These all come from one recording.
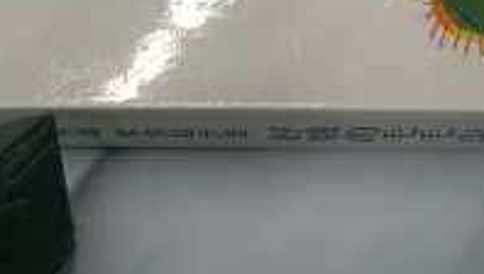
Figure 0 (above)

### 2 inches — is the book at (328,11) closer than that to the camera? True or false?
false

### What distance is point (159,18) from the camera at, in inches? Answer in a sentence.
It's about 3.4 inches away.

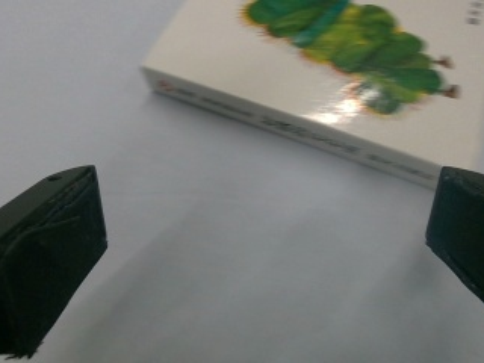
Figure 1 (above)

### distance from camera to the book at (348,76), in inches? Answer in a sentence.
It's about 5.0 inches away.

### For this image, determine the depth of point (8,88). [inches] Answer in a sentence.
That's 6.0 inches.

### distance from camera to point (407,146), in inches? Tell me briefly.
4.6 inches or so.

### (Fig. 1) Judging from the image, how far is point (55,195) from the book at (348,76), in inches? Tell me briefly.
4.3 inches

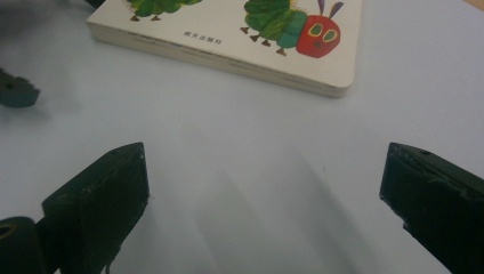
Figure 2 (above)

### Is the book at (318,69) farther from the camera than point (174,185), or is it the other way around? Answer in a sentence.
The book at (318,69) is further.

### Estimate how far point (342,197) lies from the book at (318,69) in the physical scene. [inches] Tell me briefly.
3.0 inches

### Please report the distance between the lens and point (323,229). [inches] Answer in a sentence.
I'd say 4.6 inches.

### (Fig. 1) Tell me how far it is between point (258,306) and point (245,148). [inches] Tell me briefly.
About 2.4 inches.

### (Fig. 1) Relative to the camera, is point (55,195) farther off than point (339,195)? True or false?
false

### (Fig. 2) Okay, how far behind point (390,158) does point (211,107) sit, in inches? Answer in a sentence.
Point (211,107) is farther by 2.9 inches.

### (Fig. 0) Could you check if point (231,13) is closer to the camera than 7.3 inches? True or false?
true

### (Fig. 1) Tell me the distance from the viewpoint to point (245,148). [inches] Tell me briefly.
5.3 inches from the camera.

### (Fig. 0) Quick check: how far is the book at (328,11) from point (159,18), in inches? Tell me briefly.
Estimated: 1.3 inches.

